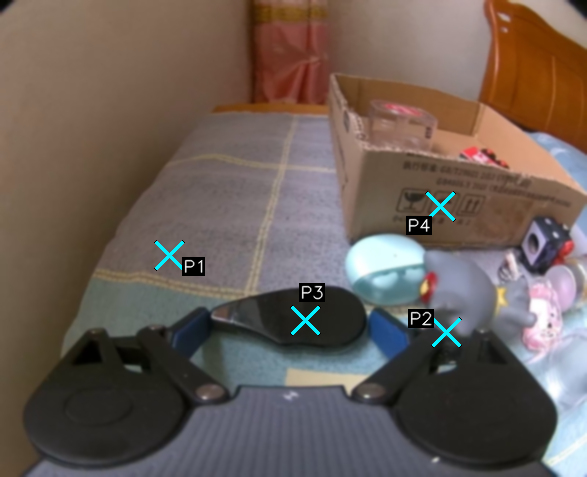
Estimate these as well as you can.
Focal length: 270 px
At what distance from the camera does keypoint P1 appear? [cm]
18.0 centimetres.

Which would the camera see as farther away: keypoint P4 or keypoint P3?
Keypoint P4.

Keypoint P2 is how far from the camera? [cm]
11.7 centimetres.

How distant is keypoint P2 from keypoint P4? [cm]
8.4 centimetres.

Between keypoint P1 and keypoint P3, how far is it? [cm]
10.7 centimetres.

